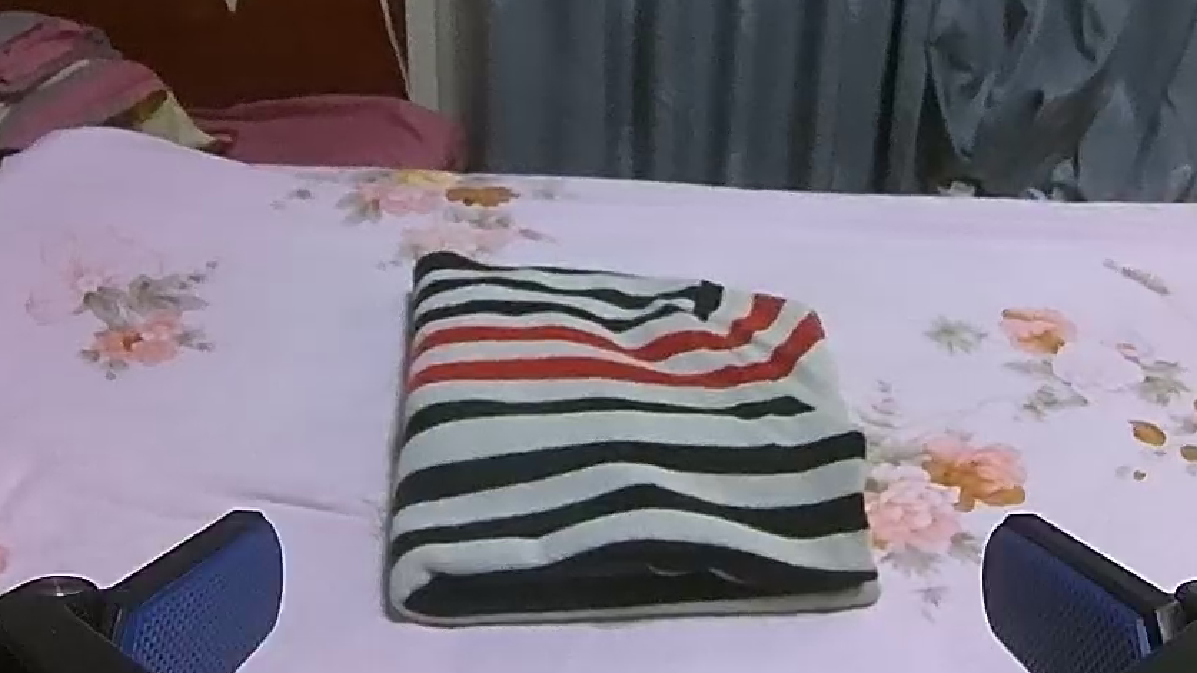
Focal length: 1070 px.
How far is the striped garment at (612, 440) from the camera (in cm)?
55.3
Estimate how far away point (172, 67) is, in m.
1.948
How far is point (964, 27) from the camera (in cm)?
182.9
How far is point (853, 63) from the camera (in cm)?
188.3
